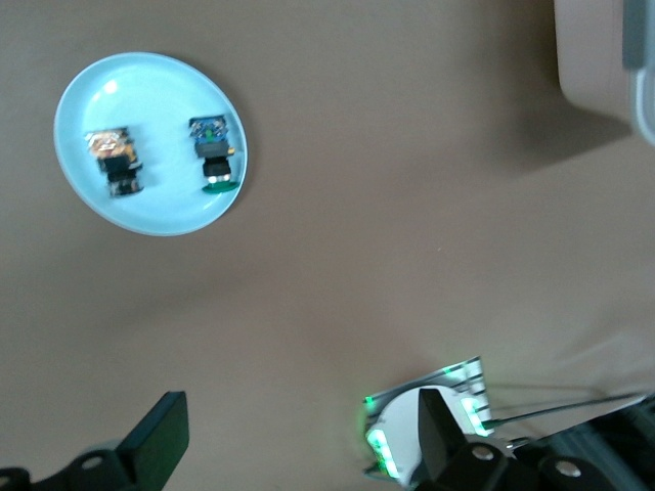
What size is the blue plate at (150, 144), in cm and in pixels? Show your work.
True span ≈ 18.7 cm
Opposite edges: (88, 206), (212, 82)
Span in pixels = sqrt((212 - 88)^2 + (206 - 82)^2) = 175 px
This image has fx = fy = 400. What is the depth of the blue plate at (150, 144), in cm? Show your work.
Depth = focal length * true span / span in pixels = 400 * 18.7 / 175 = 42.7 cm
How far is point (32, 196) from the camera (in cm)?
42.3
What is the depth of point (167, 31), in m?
0.38
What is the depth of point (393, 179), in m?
0.48
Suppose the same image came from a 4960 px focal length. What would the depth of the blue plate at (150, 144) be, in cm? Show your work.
Depth = focal length * true span / span in pixels = 4960 * 18.7 / 175 = 530.0 cm
